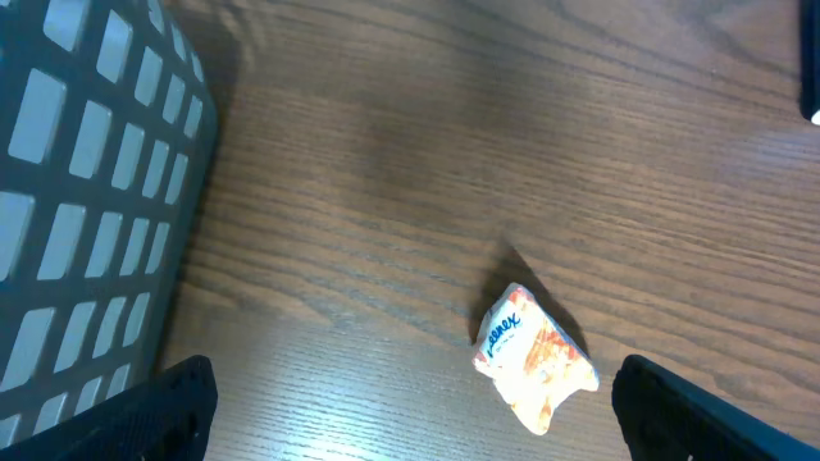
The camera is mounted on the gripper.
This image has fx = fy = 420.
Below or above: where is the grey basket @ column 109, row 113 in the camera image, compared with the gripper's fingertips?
above

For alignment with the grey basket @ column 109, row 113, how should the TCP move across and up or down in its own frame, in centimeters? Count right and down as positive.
[-10.9, -4.5]

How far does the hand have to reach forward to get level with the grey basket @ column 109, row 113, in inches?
3.2

